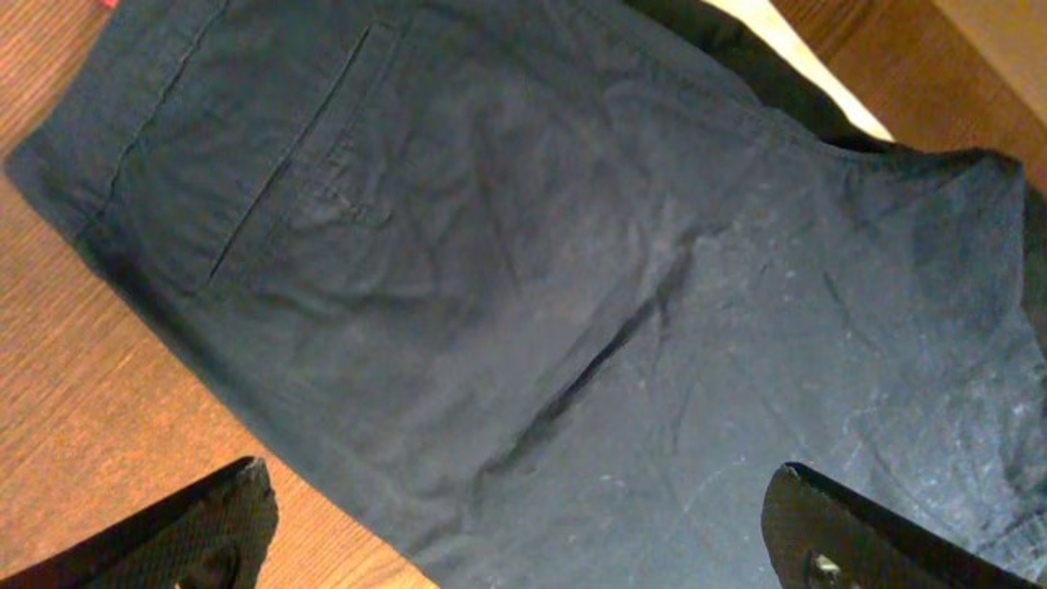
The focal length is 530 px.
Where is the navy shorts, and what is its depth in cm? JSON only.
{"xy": [540, 278], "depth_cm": 25.6}
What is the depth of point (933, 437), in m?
0.30
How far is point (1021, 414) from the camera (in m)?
0.30
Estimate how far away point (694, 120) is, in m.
0.25
